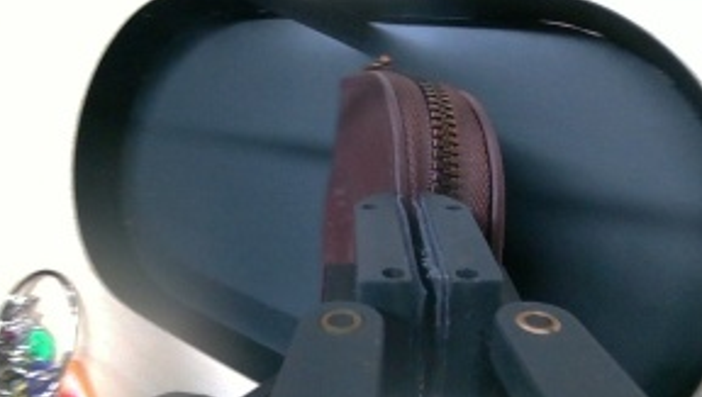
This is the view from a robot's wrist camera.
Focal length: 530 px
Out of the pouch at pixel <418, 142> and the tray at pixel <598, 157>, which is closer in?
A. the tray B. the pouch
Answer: B
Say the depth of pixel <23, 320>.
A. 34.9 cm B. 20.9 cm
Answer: A
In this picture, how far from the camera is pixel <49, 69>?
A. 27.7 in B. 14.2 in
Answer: B
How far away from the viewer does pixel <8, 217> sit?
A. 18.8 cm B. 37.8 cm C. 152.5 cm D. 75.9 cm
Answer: B
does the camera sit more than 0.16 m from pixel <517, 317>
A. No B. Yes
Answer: A
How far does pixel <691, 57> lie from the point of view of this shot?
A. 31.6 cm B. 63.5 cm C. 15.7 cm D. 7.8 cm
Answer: C
